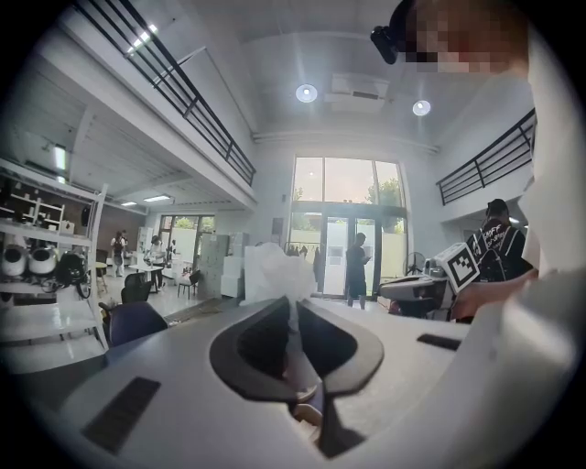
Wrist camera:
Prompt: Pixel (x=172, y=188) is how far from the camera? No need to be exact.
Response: I'd say 117 in.

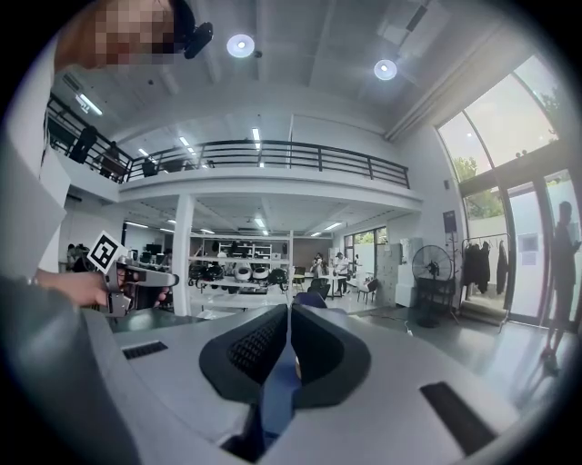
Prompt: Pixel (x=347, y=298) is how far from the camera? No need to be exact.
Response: I'd say 182 in.

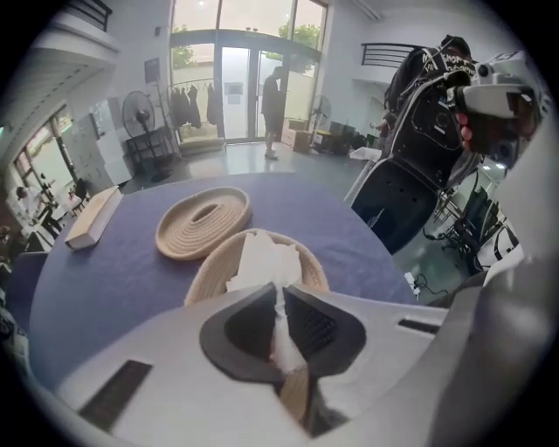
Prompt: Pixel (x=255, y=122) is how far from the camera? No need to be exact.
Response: I'd say 123 in.

